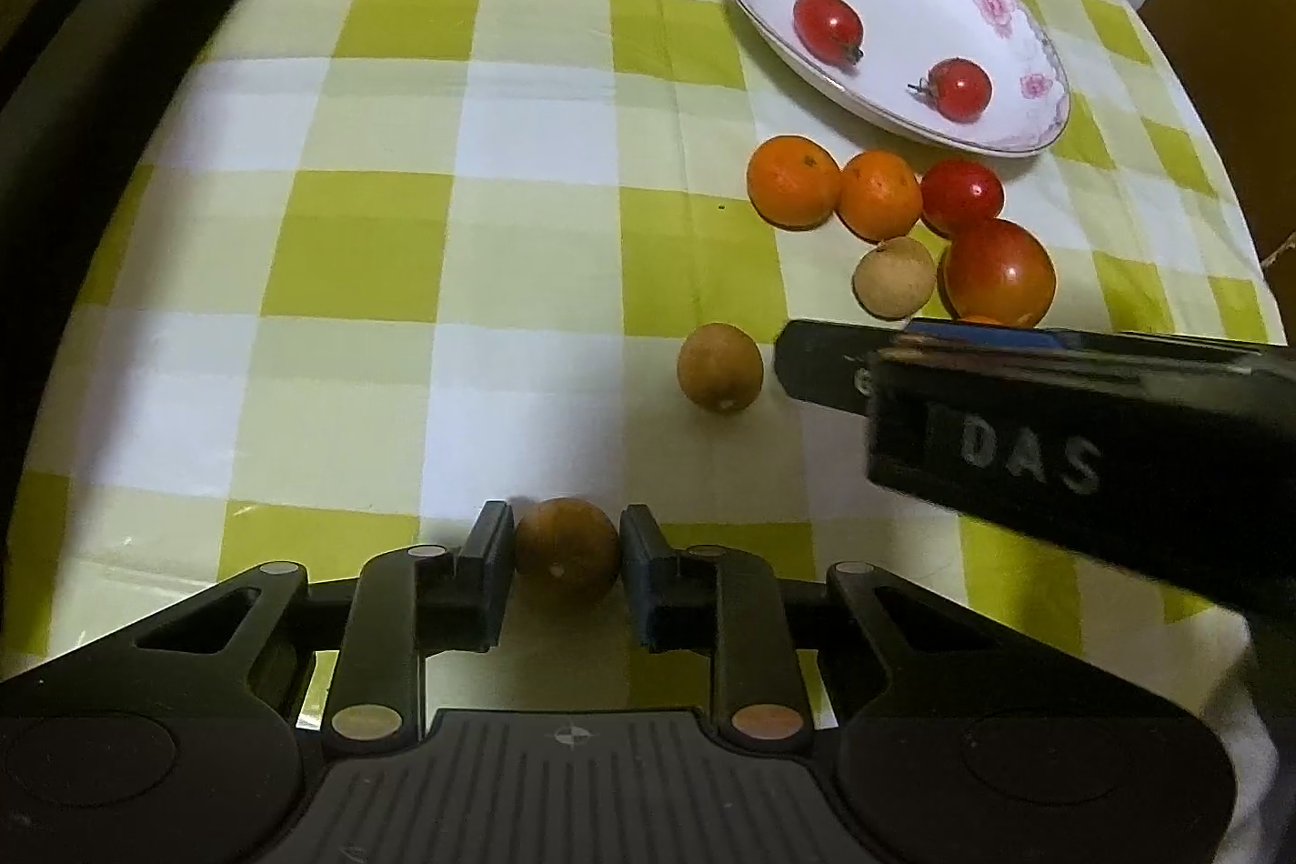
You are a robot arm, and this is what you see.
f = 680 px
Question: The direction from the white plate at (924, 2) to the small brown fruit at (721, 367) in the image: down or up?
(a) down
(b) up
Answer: (a)

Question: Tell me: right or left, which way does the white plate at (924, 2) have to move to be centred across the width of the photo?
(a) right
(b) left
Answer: (b)

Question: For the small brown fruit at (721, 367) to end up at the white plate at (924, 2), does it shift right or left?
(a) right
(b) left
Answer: (a)

